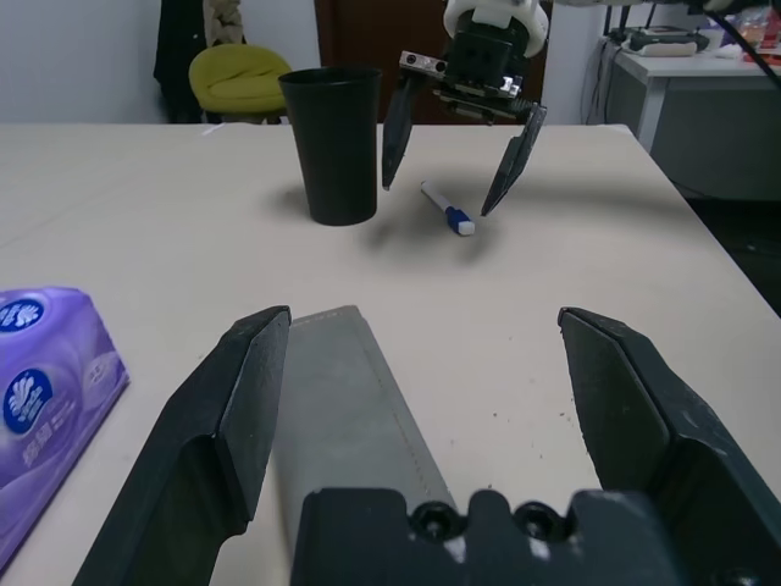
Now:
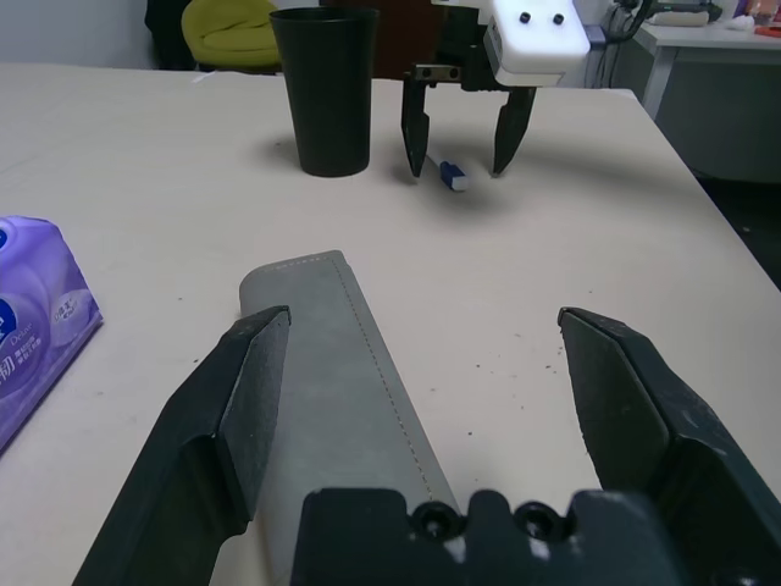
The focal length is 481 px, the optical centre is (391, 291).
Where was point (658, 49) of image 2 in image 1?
[649, 79]
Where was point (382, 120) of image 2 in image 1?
hidden
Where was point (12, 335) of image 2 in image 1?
[49, 402]
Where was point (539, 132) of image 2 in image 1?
[540, 169]
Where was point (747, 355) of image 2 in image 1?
[756, 393]
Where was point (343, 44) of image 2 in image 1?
[349, 104]
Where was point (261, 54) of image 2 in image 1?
[266, 100]
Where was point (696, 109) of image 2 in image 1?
[691, 133]
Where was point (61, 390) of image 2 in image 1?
[92, 452]
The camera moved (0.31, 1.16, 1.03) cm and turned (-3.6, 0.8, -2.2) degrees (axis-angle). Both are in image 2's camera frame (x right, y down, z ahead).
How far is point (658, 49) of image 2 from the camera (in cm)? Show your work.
Match in image 1: (649, 79)
Lens distortion: small
Corrected for the turn = (649, 79) rotated by (3.6, -0.8, 2.2) degrees = (657, 54)
Shift in y = 54 − 49 = 5 px, too small to triangulate
Depth by eye ≈ 127.3 cm
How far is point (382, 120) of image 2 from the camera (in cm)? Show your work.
Match in image 1: hidden, so can't triangulate
Depth by eye ≈ 52.4 cm
